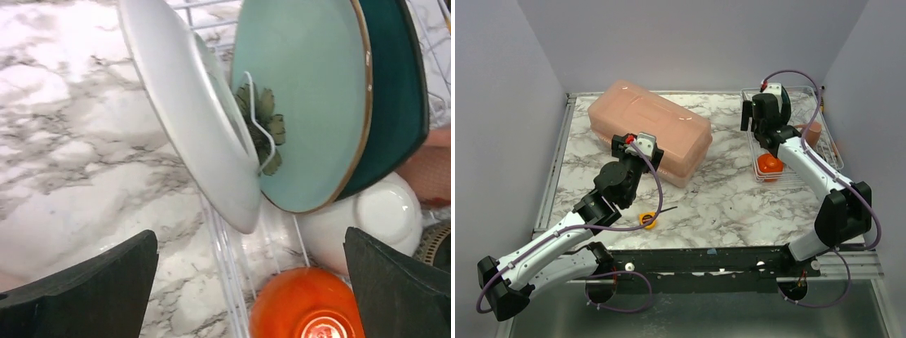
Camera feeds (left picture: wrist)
Would you say the plates near column 301, row 102 is less than 200 mm from the gripper's fingertips? (yes/no)
Answer: Yes
